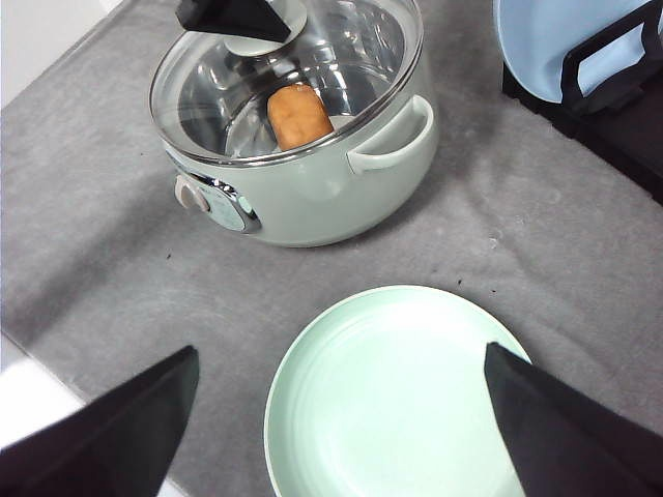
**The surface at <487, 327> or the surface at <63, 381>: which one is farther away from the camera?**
Farther: the surface at <63, 381>

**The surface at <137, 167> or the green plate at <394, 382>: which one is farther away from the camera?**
Farther: the surface at <137, 167>

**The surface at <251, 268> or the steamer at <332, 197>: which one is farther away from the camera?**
Farther: the surface at <251, 268>

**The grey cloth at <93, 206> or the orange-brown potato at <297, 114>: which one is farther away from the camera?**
Farther: the grey cloth

